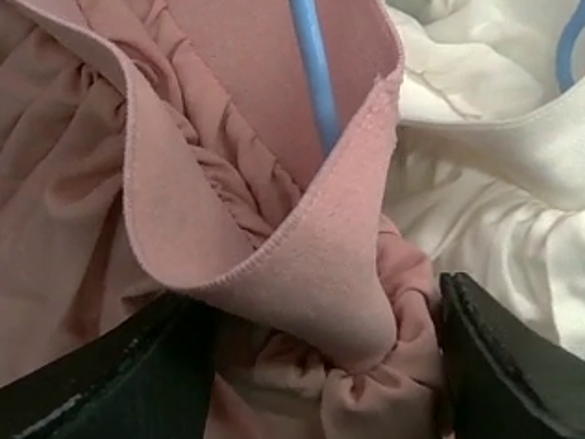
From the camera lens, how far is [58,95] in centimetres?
17.3

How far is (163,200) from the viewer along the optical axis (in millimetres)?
123

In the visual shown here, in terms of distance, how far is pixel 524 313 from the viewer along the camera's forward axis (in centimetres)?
15.2

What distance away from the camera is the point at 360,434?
11.9cm

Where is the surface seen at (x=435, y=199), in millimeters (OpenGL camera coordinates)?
(33, 5, -165)

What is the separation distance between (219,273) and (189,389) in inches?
0.75

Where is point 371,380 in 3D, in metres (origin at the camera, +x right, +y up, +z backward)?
(0.013, -0.027, -0.120)

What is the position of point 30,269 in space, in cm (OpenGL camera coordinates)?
(-6.1, -1.2, -17.6)

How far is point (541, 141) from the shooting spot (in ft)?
0.449

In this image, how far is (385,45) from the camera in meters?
0.123

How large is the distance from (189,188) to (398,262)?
0.040 metres

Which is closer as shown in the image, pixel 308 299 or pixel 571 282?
pixel 308 299

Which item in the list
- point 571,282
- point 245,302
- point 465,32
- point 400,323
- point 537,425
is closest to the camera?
point 537,425

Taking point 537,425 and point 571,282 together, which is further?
point 571,282

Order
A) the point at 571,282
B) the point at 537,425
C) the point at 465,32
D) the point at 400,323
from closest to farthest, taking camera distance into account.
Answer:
the point at 537,425, the point at 400,323, the point at 571,282, the point at 465,32

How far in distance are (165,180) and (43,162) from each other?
63 millimetres

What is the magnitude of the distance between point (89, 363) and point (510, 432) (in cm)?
5.5

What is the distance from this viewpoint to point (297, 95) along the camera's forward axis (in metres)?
0.146

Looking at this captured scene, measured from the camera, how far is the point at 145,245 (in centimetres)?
11.2

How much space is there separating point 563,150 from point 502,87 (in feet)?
0.105

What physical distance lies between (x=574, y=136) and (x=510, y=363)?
0.063 m

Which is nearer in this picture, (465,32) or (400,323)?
(400,323)

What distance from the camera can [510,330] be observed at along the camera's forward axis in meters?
0.106
